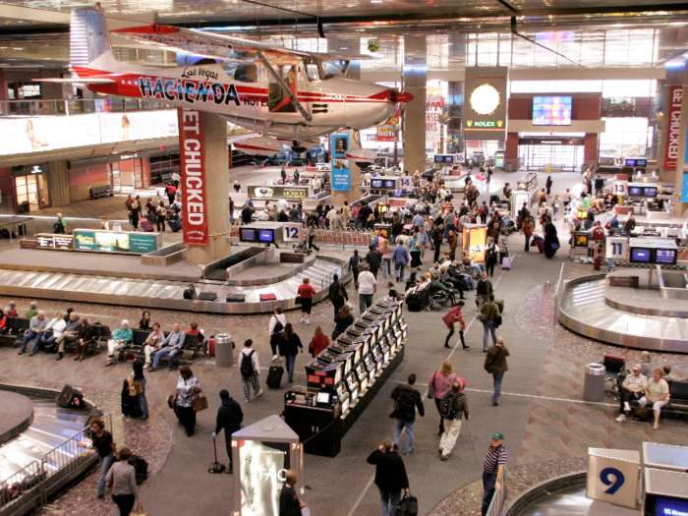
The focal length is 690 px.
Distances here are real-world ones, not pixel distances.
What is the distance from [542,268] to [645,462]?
16565 mm

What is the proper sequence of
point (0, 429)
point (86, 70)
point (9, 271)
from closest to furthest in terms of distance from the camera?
1. point (0, 429)
2. point (86, 70)
3. point (9, 271)

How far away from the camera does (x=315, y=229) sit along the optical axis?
89.4ft

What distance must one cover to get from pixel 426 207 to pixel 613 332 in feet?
54.7

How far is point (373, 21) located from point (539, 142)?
134 ft

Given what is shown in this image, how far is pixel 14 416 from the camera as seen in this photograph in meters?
10.5

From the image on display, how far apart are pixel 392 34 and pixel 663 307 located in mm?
12747

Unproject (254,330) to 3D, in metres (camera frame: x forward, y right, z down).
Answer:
(16.02, -2.09, 1.69)

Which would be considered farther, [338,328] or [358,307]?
[358,307]

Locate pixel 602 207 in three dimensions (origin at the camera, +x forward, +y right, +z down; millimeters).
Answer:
(32312, 12150, -2352)

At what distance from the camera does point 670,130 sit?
40.5 meters

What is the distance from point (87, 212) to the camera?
3512cm

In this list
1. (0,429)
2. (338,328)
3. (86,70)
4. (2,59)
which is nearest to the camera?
(0,429)

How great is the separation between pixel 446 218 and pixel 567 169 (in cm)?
3793

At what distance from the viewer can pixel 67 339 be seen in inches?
589

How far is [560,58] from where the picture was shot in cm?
4041

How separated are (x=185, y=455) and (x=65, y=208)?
29.0m

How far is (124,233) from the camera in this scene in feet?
70.3

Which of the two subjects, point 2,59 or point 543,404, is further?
point 2,59

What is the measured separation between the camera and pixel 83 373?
1364 centimetres

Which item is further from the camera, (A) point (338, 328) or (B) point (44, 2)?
(B) point (44, 2)

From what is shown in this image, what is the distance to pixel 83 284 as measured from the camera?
62.8ft

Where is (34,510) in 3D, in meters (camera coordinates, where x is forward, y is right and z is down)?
(8.81, -3.96, 3.23)
